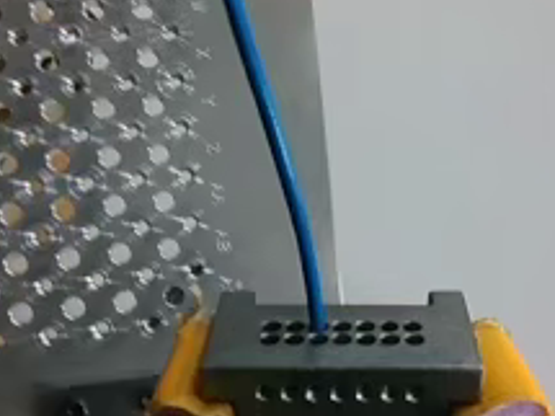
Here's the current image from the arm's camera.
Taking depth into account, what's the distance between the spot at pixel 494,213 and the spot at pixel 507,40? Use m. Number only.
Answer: 0.083
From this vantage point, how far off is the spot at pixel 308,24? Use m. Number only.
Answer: 0.342
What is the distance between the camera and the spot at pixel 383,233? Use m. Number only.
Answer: 0.366
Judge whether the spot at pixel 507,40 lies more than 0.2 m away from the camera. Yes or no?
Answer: Yes
